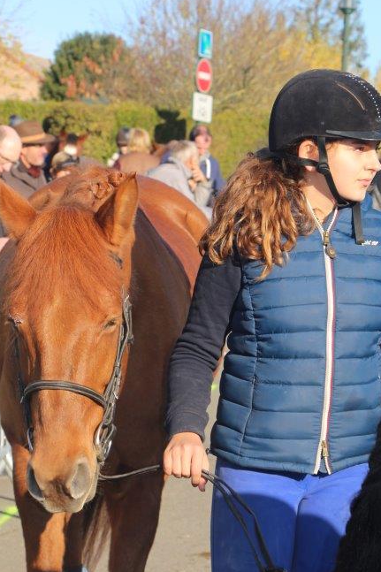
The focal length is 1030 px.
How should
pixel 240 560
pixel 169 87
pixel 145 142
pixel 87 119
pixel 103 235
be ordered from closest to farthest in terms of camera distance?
pixel 240 560 → pixel 103 235 → pixel 145 142 → pixel 87 119 → pixel 169 87

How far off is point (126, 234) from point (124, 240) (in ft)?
0.08

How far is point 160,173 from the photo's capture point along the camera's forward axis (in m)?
8.91

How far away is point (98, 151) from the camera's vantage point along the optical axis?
19736mm

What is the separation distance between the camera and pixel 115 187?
11.6 ft

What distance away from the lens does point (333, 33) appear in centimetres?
5476

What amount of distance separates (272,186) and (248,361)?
1.55 feet

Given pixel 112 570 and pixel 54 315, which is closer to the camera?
pixel 54 315

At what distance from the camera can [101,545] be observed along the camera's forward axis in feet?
14.1

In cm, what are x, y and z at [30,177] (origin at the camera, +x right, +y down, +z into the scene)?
(-137, -93, 882)

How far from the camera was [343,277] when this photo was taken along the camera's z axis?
8.96ft

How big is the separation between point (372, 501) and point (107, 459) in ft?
5.23

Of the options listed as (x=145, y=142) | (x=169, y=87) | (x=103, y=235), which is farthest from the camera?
(x=169, y=87)

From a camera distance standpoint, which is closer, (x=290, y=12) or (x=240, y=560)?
(x=240, y=560)

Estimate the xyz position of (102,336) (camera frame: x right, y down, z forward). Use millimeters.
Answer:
(-261, 149, 3036)

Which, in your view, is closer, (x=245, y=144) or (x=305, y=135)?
(x=305, y=135)

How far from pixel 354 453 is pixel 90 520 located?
5.98ft

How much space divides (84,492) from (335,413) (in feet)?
2.36

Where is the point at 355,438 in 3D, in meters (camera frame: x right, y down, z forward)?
(0.44, 0.41, 2.74)

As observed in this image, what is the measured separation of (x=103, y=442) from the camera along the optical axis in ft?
10.0

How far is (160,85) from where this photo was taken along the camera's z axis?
3083 cm

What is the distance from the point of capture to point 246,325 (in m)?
2.77

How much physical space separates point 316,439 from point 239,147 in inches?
793
